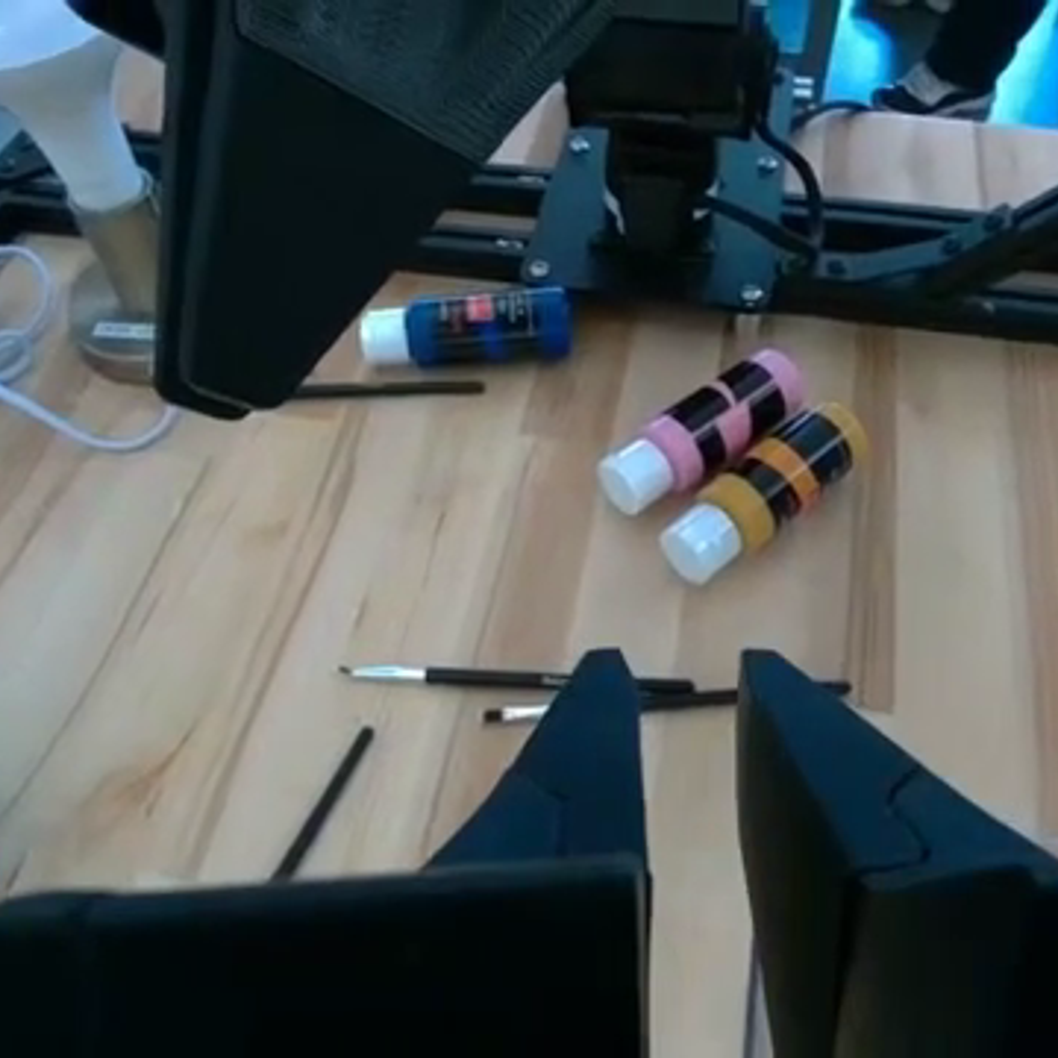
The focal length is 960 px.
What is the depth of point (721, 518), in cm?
38.4
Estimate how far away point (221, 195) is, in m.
0.098
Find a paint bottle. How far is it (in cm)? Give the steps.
Position in the image: (762, 495)
Edges: (673, 566), (855, 417)
Apparent span = √((855 - 673)² + (566 - 417)²) = 235 px
Real span ≈ 10.4 cm
Depth = focal length × real span / apparent span = 960 × 10.4 / 235 = 42.5 cm
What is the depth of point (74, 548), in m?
0.415
